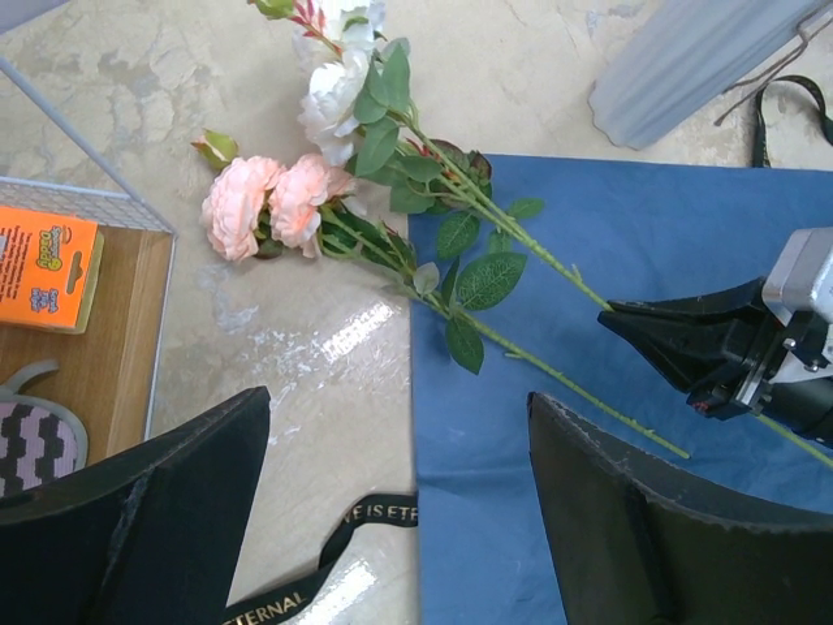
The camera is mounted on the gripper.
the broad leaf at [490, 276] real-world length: 5 cm.
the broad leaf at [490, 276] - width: 3 cm.
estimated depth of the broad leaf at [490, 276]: 34 cm.
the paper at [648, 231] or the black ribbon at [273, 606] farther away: The paper.
